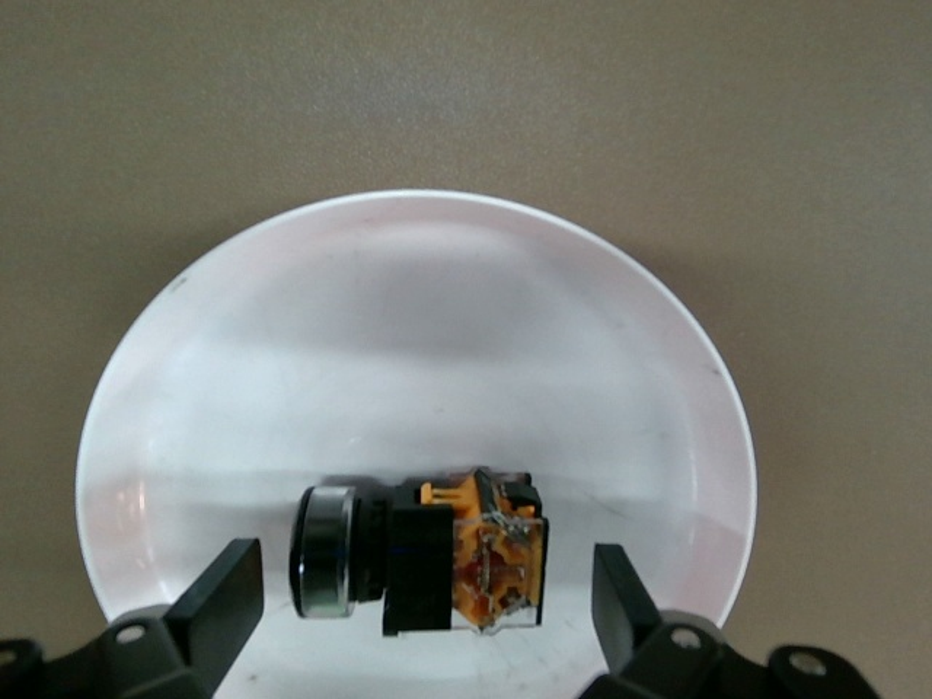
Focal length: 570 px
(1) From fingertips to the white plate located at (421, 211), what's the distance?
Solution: 97 mm
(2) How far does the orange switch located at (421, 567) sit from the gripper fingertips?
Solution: 20 mm
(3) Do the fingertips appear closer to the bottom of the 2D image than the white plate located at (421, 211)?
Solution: yes
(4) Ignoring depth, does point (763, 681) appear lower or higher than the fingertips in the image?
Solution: lower
